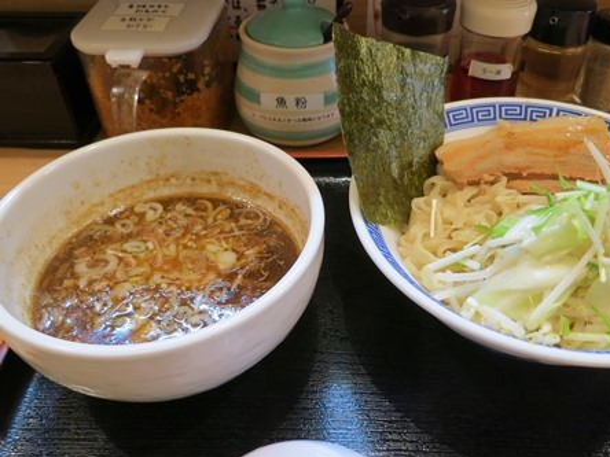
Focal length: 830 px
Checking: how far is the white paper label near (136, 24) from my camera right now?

Somewhere near 57.1 centimeters.

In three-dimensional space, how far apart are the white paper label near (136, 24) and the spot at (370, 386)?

Roughly 30.1 centimeters.

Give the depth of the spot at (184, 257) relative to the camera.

I'd estimate 47.6 centimeters.

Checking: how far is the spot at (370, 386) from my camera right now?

45.4 centimeters, roughly.

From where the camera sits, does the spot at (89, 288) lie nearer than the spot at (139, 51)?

yes

